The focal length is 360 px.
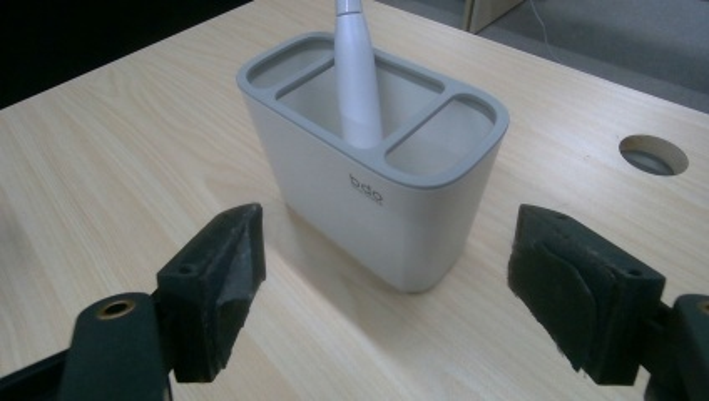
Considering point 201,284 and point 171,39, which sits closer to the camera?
point 201,284

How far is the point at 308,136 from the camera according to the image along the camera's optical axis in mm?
178

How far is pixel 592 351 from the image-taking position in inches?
2.76

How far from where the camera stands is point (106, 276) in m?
0.265

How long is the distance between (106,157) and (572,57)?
71.19 inches

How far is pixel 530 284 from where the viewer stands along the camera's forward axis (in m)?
0.089

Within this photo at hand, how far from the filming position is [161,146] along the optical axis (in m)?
0.350

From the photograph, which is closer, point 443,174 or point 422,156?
point 443,174

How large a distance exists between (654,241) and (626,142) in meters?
0.112

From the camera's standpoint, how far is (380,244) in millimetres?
206

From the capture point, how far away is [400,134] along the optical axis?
170 millimetres

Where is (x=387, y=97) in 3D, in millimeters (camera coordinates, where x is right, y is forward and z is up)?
(21, 226, 64)

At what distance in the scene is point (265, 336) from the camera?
9.06 inches

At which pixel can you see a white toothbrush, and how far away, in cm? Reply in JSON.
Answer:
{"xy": [357, 76], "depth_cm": 20.7}

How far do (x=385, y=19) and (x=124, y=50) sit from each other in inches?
15.90

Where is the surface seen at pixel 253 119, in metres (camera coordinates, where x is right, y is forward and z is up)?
(-0.061, 0.220, 0.049)

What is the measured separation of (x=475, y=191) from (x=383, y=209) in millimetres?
46

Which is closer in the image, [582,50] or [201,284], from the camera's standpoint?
[201,284]
